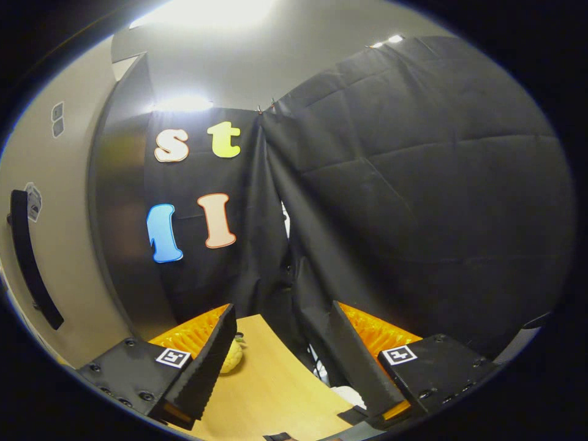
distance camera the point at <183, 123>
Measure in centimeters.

84.5 cm.

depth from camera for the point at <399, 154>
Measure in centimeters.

49.0 cm.

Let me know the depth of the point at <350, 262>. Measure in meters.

0.727 m.

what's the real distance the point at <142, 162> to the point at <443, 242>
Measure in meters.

0.919 m.

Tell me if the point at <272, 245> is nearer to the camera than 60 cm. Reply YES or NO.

NO.

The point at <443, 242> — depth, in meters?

0.418 m.

